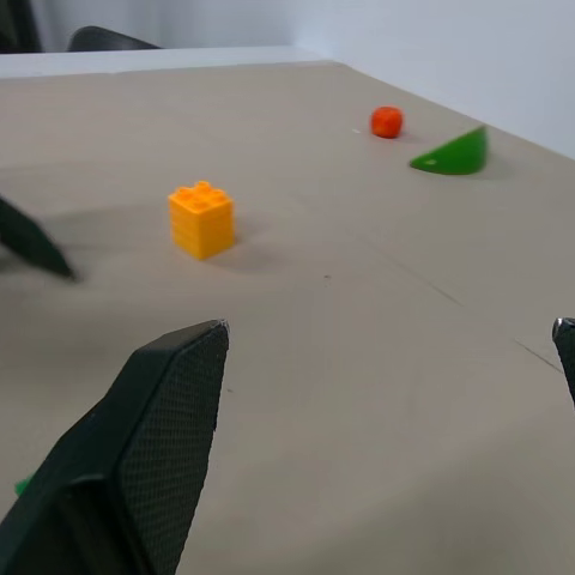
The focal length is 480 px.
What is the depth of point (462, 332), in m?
0.295
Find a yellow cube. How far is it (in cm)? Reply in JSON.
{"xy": [201, 209], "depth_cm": 30.0}
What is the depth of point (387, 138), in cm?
58.0
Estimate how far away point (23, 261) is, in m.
0.287
